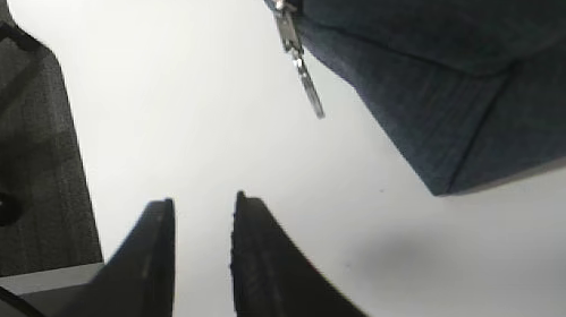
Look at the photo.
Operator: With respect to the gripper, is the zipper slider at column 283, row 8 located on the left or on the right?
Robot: Right.
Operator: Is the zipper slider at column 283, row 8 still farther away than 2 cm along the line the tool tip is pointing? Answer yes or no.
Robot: Yes.
